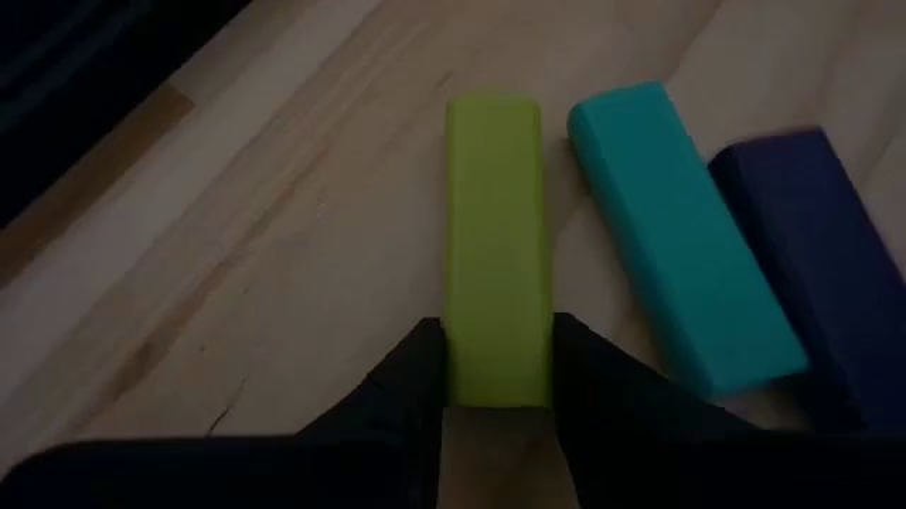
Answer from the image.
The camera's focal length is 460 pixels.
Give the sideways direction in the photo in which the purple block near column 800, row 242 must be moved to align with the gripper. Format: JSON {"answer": "left"}
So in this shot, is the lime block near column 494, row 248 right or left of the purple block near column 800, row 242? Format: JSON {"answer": "left"}
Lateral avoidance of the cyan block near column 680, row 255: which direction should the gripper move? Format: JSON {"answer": "left"}
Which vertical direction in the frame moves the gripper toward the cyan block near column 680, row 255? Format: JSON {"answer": "up"}
